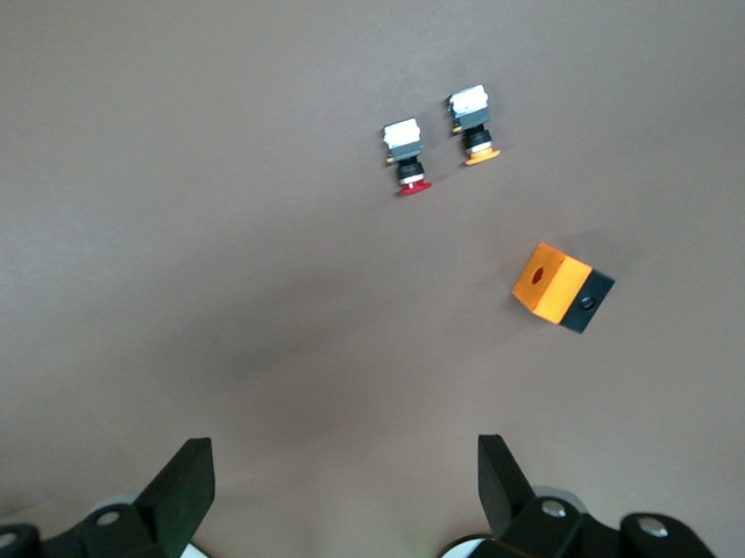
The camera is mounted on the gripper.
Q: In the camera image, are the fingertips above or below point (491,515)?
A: Above
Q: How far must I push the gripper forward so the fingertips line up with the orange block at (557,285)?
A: 12.7 in
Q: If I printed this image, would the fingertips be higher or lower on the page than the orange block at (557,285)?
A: Lower
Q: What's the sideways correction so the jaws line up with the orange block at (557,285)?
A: Right: 8.2 in
